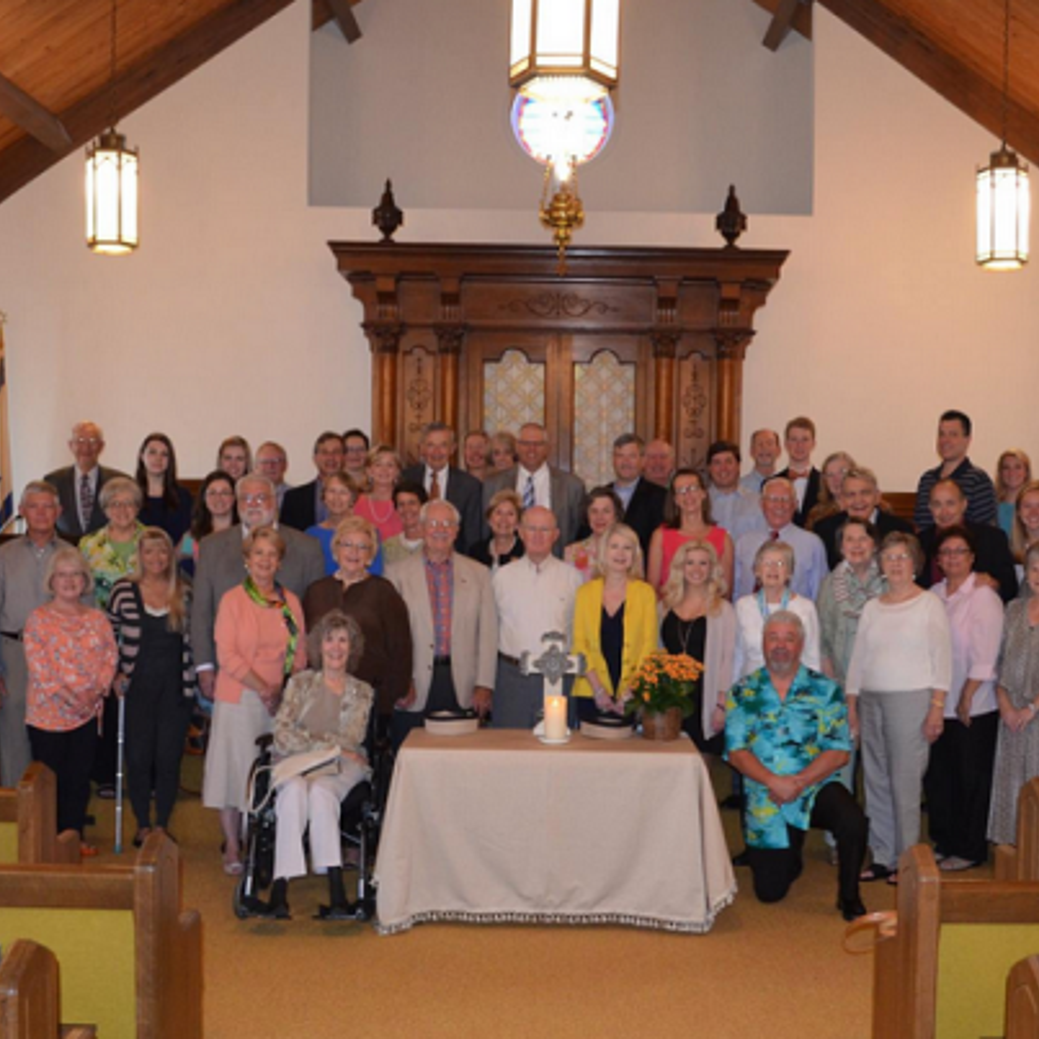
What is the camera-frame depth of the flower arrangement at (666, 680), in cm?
520.7
